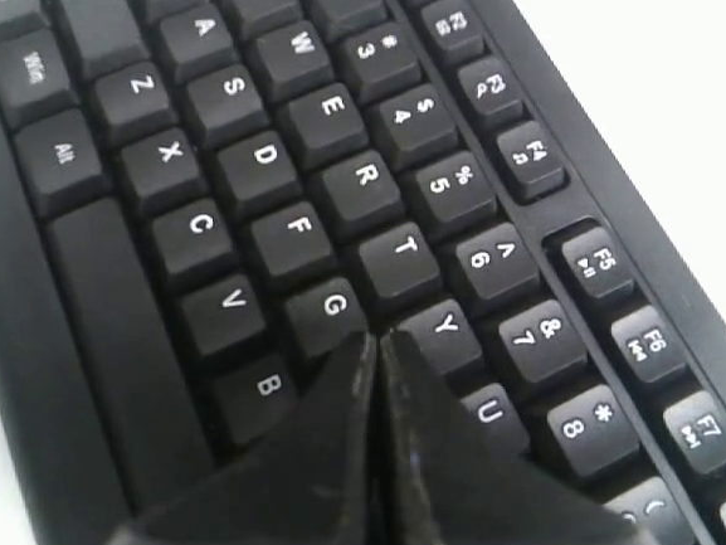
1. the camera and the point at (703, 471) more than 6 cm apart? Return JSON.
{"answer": true}
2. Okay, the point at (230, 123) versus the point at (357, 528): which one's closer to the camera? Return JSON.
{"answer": "point at (357, 528)"}
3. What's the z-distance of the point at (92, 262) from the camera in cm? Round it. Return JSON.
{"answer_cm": 13}
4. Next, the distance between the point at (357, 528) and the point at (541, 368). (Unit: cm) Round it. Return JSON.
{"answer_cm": 8}
